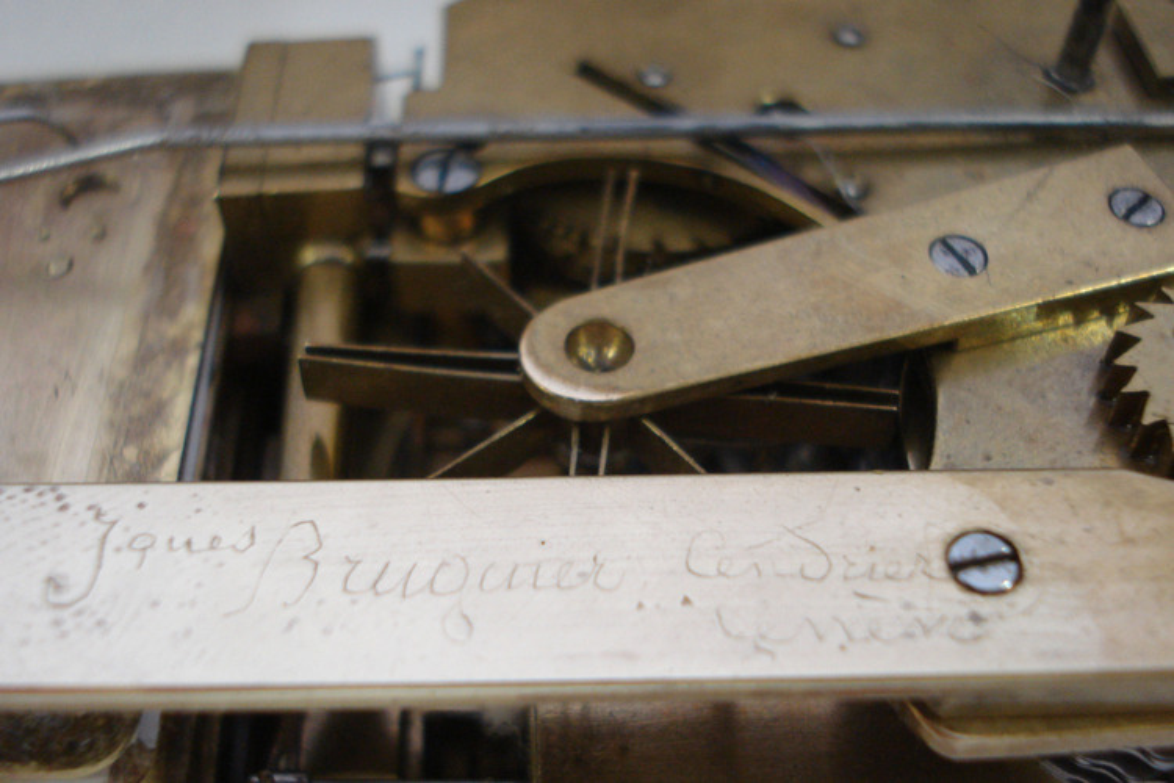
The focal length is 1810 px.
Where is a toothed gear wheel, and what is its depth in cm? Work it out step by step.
Pixel: (647, 232)
Edges: (518, 226), (775, 229)
Apparent size = sqrt((775 - 518)**2 + (229 - 226)**2) = 257 px
Actual size ~ 2.2 cm
Distance from the camera = focal length * actual size / apparent size = 1810 * 2.2 / 257 = 15.5 cm
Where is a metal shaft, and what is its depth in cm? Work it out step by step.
Pixel: (315, 328)
Edges: (302, 478), (327, 246)
Apparent size = sqrt((327 - 302)**2 + (478 - 246)**2) = 233 px
Actual size ~ 1.9 cm
Distance from the camera = focal length * actual size / apparent size = 1810 * 1.9 / 233 = 14.8 cm
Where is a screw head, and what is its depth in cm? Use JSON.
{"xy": [985, 562], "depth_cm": 12.4}
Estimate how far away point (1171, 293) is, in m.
0.14
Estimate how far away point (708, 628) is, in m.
0.12
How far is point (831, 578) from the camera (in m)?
0.12
